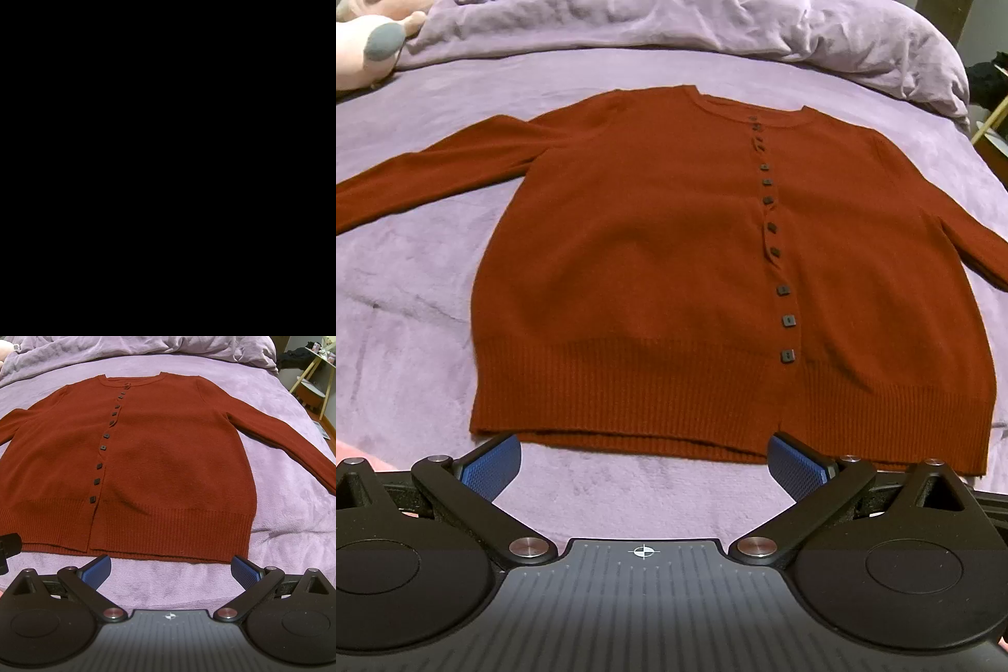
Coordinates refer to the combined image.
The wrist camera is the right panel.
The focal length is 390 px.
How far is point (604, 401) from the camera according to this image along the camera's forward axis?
256 mm

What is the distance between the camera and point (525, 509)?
22.3cm

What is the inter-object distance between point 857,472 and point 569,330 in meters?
0.225

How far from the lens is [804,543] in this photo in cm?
6.4

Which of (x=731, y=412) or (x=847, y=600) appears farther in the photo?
(x=731, y=412)

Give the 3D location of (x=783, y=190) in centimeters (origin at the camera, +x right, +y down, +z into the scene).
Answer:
(11.9, -15.3, 37.8)

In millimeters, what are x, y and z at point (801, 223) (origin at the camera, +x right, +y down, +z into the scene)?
(127, -109, 352)

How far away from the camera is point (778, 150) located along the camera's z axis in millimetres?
423

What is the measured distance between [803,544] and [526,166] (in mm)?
422

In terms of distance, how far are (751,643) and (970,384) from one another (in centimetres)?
35.7

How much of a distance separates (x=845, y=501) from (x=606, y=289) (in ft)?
0.796

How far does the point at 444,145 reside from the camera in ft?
1.279

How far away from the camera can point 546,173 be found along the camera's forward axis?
35.5 cm

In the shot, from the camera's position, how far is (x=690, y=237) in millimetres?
322

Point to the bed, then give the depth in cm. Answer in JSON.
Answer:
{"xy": [357, 321], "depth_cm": 26.7}

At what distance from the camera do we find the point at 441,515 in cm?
6.8

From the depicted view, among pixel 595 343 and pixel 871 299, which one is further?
pixel 871 299

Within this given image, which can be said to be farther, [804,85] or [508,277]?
[804,85]

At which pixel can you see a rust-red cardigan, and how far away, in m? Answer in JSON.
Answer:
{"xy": [667, 269], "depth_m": 0.303}
